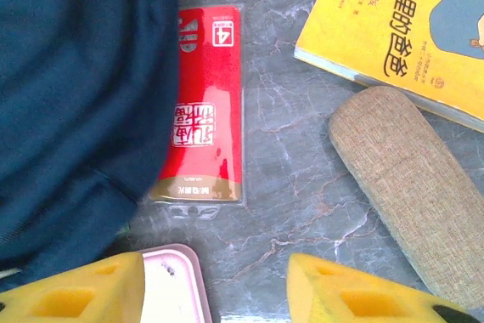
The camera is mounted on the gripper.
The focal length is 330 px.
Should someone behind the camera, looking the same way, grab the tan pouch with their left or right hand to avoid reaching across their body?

right

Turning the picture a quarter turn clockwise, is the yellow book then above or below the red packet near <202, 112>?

below

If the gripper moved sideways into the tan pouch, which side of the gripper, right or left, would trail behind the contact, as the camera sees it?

left

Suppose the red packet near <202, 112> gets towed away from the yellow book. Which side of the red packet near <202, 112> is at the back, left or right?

right

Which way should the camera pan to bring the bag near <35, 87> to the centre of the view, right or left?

left

